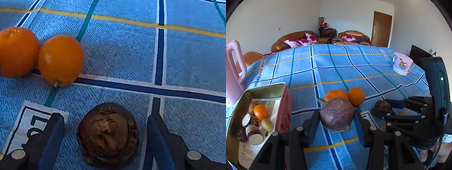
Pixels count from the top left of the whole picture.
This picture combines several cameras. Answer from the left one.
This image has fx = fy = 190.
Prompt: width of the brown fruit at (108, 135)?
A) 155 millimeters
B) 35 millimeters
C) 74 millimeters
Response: B)

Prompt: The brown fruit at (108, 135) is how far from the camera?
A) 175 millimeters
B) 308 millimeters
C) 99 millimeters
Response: C)

